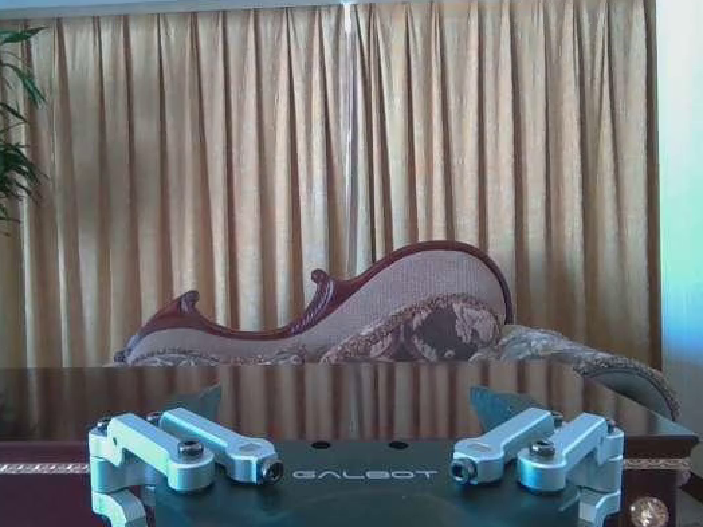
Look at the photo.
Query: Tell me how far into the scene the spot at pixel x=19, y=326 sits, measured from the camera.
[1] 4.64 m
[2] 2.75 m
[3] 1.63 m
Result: 2
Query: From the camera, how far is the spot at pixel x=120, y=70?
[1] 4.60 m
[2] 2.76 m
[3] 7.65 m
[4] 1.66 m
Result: 2
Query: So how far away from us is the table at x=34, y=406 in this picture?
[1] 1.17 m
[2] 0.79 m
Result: 2
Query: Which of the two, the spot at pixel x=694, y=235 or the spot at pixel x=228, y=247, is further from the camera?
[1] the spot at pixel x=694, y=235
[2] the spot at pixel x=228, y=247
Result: 2
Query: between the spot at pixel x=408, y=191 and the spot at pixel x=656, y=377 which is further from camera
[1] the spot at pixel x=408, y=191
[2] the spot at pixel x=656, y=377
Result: 1
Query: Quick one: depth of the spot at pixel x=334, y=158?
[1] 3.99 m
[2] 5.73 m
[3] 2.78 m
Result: 3
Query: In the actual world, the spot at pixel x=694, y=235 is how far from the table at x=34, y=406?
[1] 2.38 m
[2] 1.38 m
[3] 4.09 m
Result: 1
